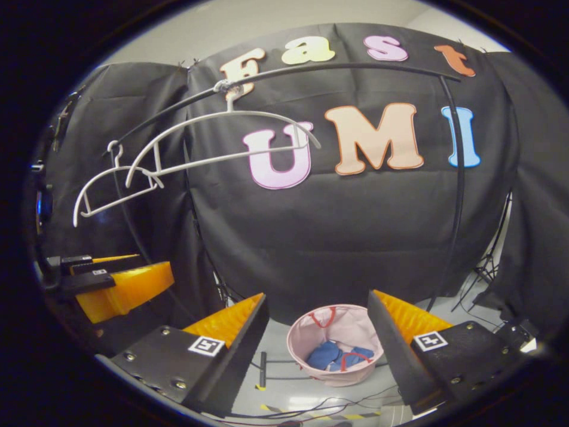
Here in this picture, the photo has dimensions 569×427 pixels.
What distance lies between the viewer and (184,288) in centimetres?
87.4

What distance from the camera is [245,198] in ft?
2.880

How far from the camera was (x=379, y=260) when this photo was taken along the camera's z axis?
2.488 ft

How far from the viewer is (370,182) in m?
0.681

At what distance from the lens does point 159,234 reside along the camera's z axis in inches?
31.51

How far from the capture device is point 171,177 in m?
0.819

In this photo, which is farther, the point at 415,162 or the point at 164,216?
the point at 164,216

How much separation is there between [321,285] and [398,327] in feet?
2.963

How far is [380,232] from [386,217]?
0.078 meters

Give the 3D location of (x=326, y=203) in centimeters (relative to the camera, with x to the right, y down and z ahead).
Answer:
(16.9, -4.6, 76.8)

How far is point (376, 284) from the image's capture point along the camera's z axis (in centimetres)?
81.0

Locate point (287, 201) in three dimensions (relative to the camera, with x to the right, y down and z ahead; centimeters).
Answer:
(1.3, -5.7, 82.0)

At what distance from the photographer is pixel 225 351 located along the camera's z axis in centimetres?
6.9

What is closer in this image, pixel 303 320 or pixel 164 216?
pixel 303 320

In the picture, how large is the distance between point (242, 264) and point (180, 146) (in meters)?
0.799

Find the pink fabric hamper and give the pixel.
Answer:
(297,351)

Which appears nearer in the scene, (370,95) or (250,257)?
(370,95)

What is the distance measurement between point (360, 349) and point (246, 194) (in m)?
1.014
